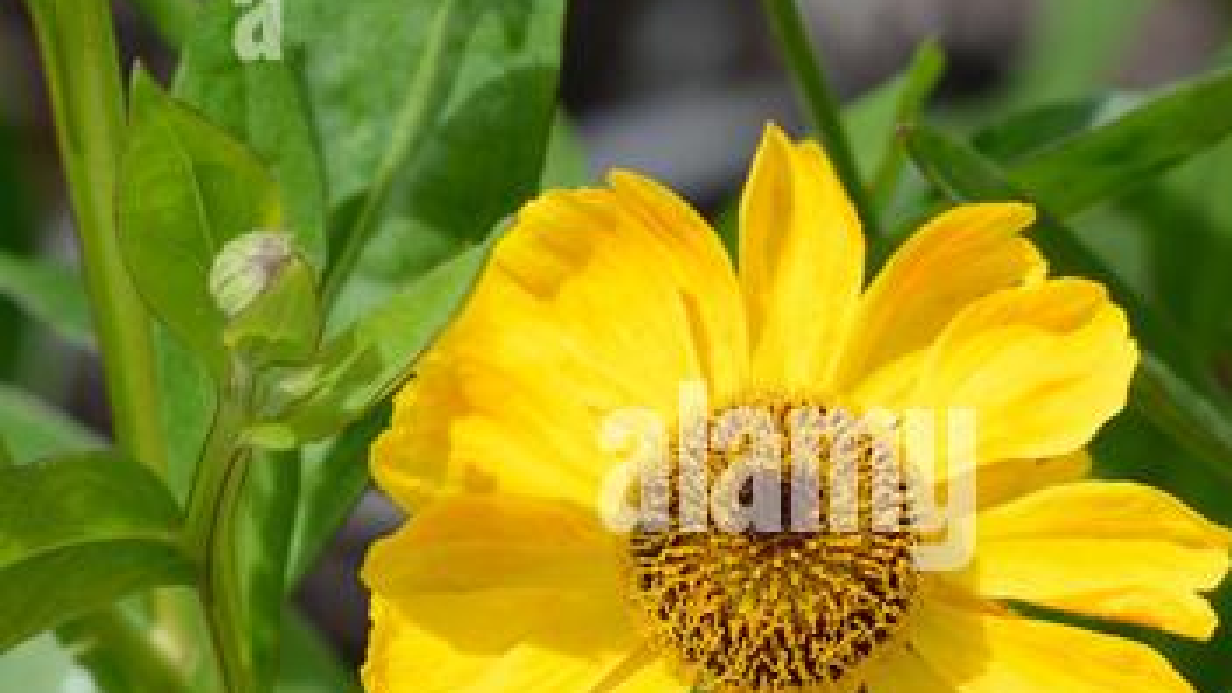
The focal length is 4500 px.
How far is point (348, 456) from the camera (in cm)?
35.4
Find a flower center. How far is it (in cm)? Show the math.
Position in the image: (775, 547)
Endpoints: (701, 684), (852, 414)
Size in pixels = sqrt((852 - 701)^2 + (684 - 414)^2) = 309 px
True size ≈ 2.3 cm
Depth = focal length * true size / size in pixels = 4500 * 2.3 / 309 = 33.5 cm
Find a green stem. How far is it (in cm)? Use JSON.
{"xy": [236, 649], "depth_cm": 34.1}
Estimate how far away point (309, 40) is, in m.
0.349
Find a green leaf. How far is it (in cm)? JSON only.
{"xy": [1198, 407], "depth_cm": 34.4}
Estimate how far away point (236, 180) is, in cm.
32.4
